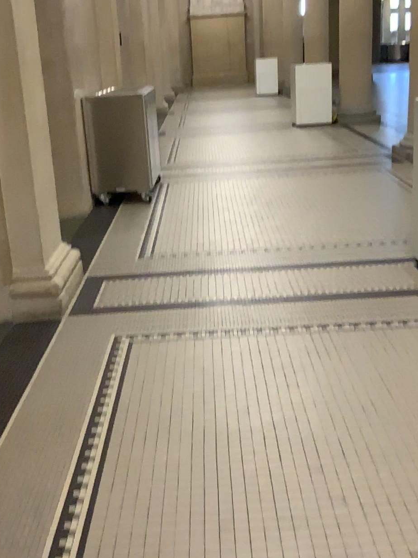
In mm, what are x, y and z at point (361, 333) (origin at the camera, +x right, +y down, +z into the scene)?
(743, 264, 3540)

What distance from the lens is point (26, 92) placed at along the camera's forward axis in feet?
12.4

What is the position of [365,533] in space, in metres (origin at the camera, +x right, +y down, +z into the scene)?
(0.45, 0.73, 2.13)

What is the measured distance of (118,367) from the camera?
329cm

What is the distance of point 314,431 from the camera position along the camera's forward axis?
2673mm

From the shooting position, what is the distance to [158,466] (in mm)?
2514

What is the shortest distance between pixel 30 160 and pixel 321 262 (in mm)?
1914

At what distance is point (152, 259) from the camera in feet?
16.0

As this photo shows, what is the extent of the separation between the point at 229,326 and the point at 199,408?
0.88m

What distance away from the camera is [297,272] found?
4.46 meters

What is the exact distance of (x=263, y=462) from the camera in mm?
2498

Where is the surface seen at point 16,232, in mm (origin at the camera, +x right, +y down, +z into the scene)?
(-1046, -256, 3926)

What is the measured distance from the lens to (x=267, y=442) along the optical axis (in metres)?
2.62

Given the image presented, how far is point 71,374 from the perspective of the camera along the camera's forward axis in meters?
3.26

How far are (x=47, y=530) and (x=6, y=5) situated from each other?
2571 mm
